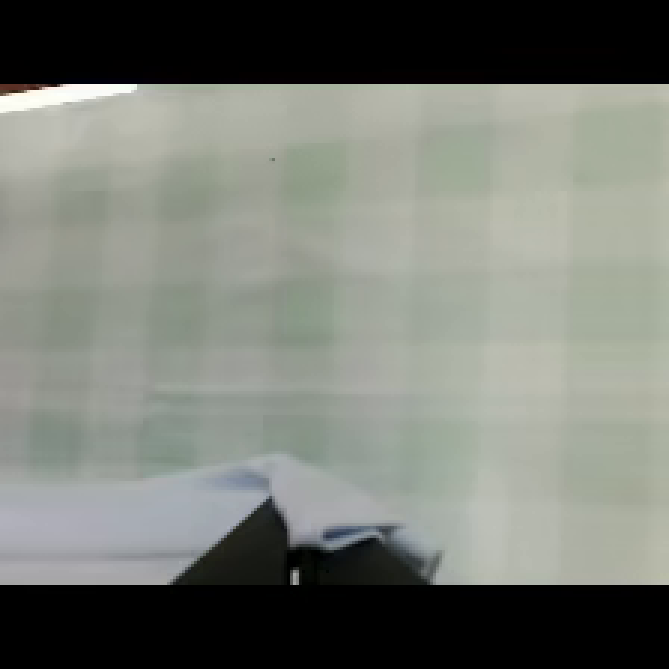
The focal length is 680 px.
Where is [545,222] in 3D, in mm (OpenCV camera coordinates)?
(129, -76, 348)

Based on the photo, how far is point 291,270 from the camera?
391mm

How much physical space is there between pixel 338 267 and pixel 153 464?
0.16 metres

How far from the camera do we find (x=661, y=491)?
31.8 centimetres

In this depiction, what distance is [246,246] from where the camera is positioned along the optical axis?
401 millimetres

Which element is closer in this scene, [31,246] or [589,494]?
[589,494]

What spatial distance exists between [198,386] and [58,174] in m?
0.18

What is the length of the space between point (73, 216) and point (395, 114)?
0.21 metres

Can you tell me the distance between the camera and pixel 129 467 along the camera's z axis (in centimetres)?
41.3

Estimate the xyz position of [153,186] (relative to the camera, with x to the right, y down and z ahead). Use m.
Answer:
(-0.085, -0.115, 0.426)

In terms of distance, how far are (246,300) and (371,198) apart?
91 millimetres

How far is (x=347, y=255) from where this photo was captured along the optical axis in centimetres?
38.0

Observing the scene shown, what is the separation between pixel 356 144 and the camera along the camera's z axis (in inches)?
15.20

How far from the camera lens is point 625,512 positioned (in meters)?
0.32

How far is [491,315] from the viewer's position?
1.153 ft

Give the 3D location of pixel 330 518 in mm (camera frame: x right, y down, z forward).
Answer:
(10, 36, 168)

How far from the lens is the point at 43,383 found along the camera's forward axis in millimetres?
441

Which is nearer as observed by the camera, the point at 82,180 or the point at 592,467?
the point at 592,467

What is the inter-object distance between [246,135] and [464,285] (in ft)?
0.52

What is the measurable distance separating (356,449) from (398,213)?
0.428ft
